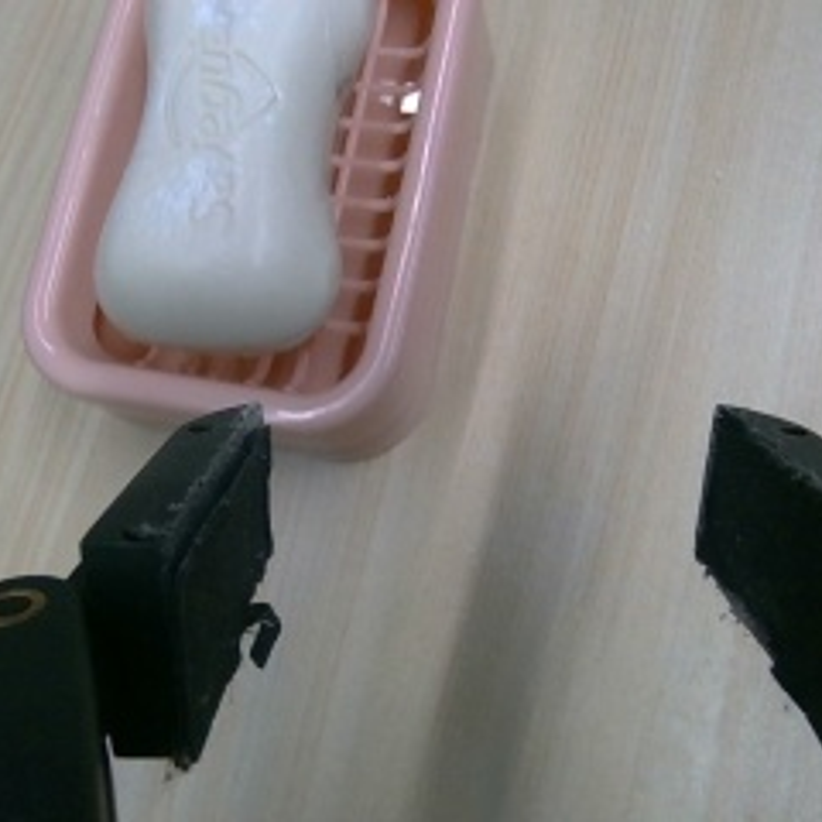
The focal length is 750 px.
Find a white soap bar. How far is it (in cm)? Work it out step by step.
Position in the image: (217, 244)
Edge pixels: (131, 154), (328, 180)
Size in the image = sqrt((328 - 131)^2 + (180 - 154)^2) = 199 px
True size ≈ 3.8 cm
Distance = focal length * true size / size in the image = 750 * 3.8 / 199 = 14.3 cm
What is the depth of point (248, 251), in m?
0.139
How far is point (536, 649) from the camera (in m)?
0.164
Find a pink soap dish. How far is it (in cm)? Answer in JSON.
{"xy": [344, 388], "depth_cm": 14.5}
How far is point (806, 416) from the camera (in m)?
0.165
